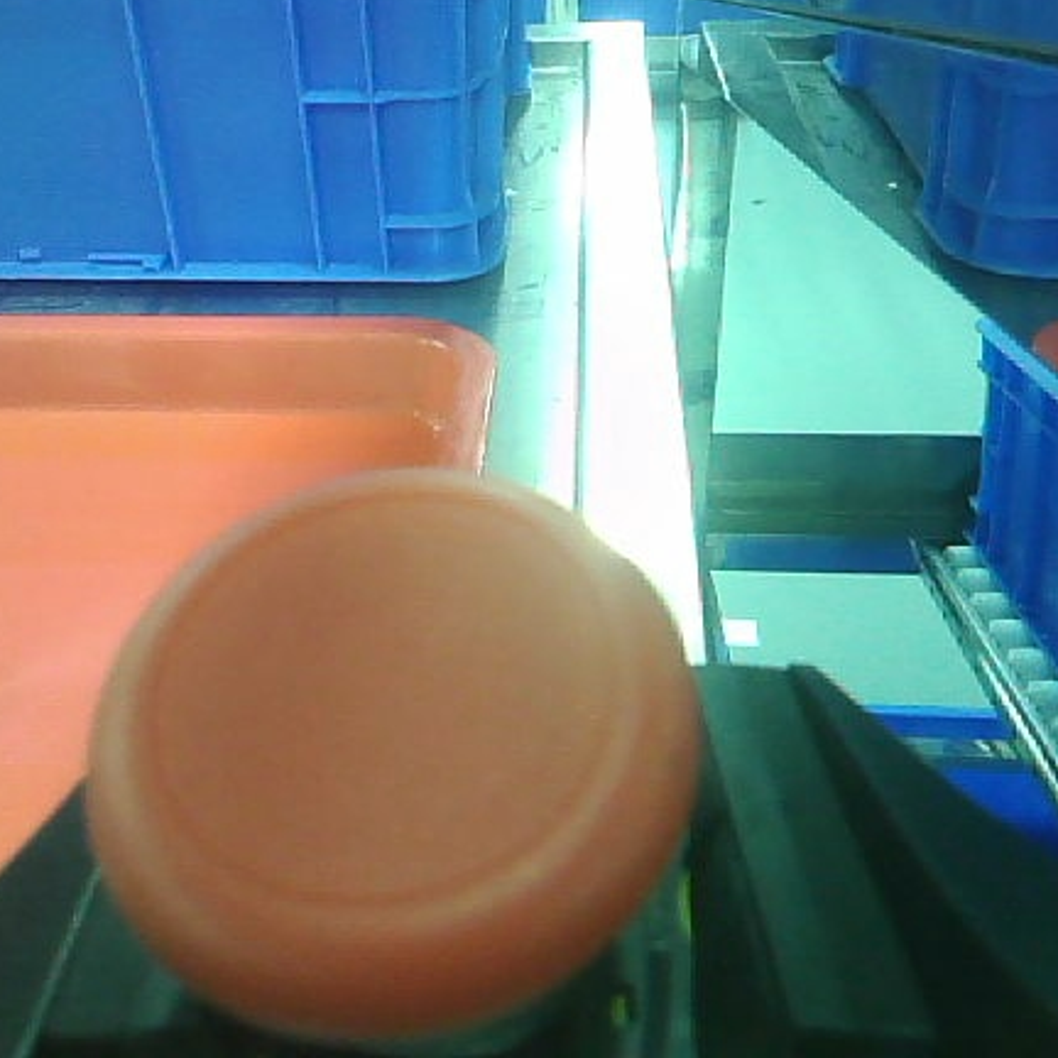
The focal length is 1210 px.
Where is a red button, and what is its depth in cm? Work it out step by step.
Pixel: (397, 750)
Endpoints: (179, 974), (607, 546)
Span in pixels = √((607 − 179)² + (974 − 546)²) = 605 px
Physical span ≈ 3.9 cm
Depth = focal length × physical span / span in pixels = 1210 × 3.9 / 605 = 7.8 cm
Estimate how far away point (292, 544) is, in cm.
8.4
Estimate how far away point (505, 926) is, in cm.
6.8
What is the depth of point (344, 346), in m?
0.43
